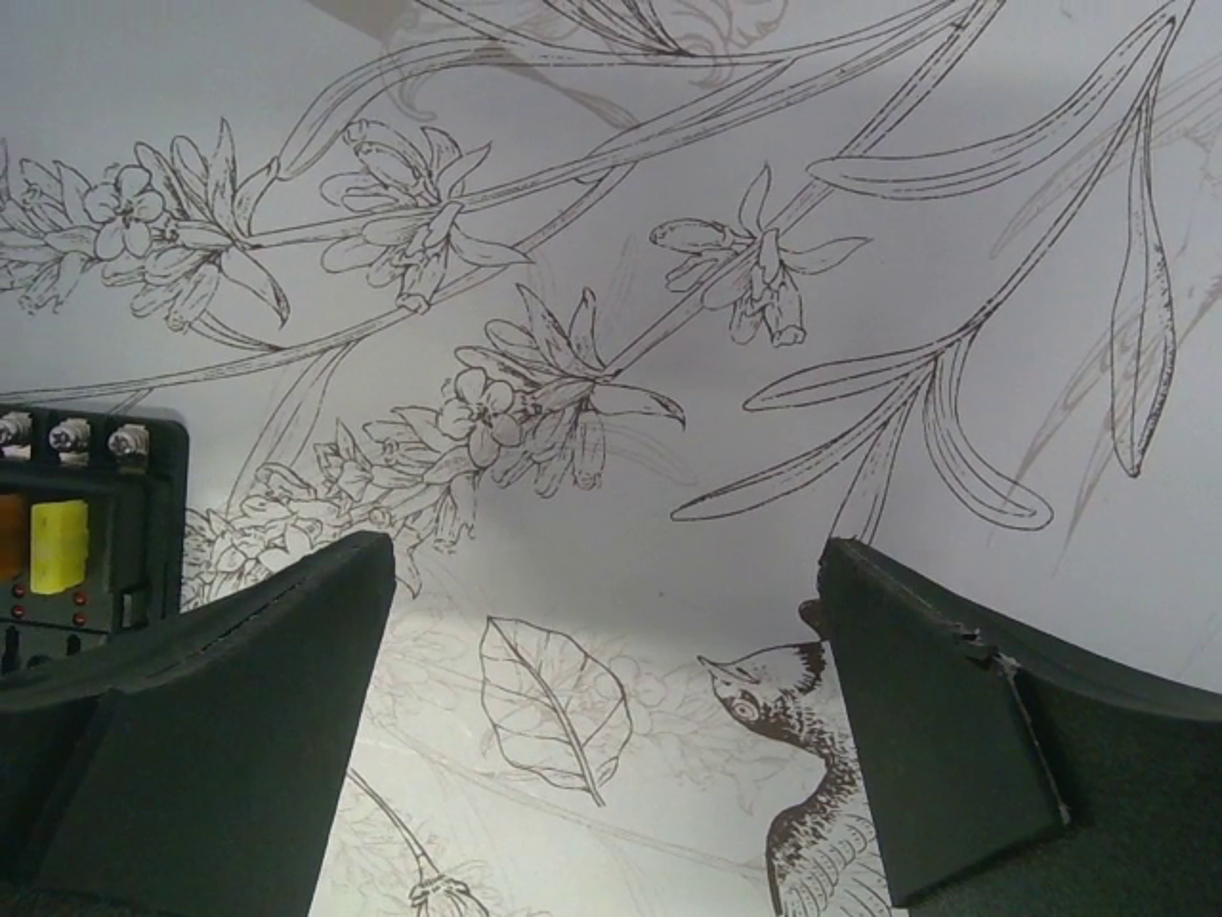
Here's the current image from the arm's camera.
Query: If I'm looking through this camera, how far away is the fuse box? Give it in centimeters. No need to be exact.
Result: 16 cm
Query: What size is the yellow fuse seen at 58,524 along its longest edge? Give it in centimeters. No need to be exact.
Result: 2 cm
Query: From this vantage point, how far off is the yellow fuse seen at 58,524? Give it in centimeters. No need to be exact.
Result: 16 cm
